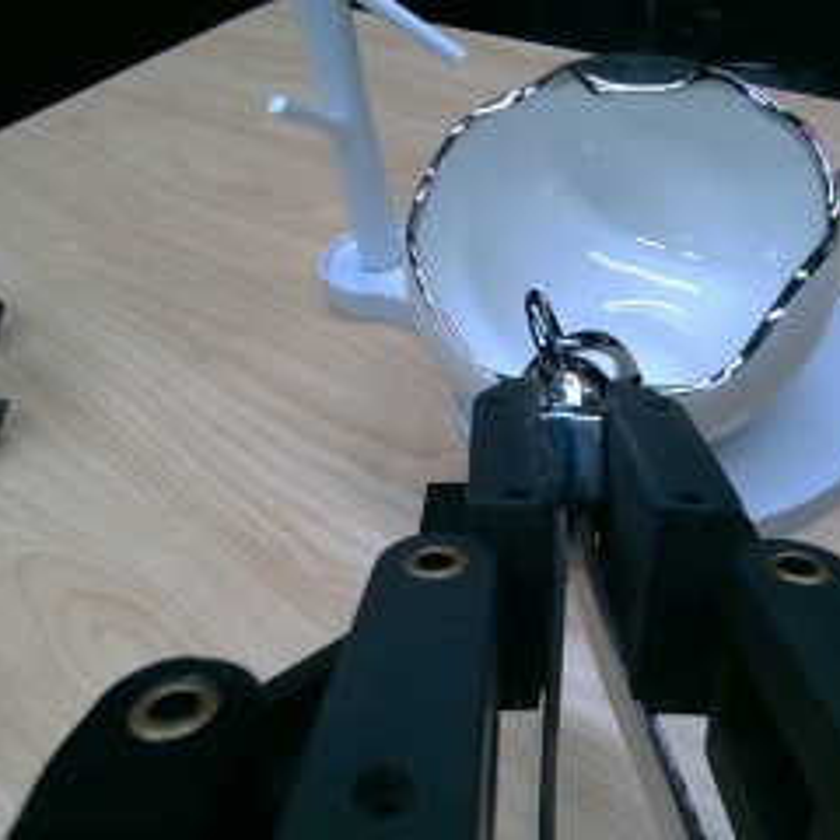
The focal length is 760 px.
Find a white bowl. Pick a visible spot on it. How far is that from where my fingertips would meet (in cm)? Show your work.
Where the fingertips would meet: pixel (569, 464), depth ≈ 11.2 cm
White bowl: pixel (631, 190), depth ≈ 28.8 cm
Forward = object depth - fingertip depth = 28.8 - 11.2 = 17.6 cm
Right of the fingertips ≈ 3.7 cm
Down from the fingertips ≈ -9.3 cm
Straight-line distance = √(forward² + right² + down²) = √(17.6² + 3.7² + (-9.3)²) = 20.2 cm
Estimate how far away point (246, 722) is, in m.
0.057
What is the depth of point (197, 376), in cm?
33.8
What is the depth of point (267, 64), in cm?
57.2
